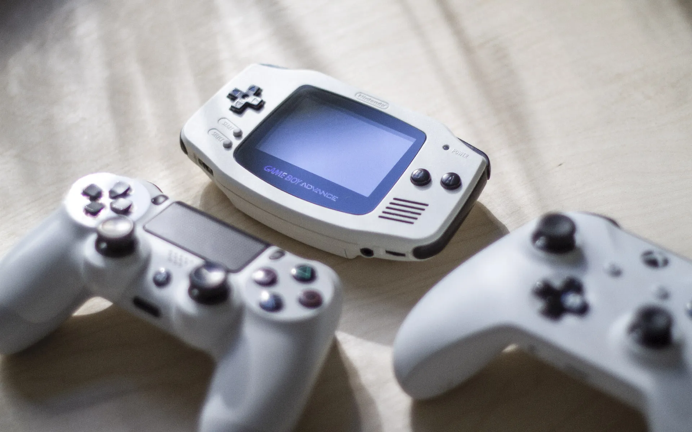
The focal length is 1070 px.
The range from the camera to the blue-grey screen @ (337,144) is 0.50 meters.
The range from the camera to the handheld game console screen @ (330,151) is 0.49 meters.
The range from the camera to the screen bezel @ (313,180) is 0.48 meters.
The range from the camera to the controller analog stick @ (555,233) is 0.41 meters.
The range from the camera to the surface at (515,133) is 0.52 meters.
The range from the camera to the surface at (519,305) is 0.41 meters.
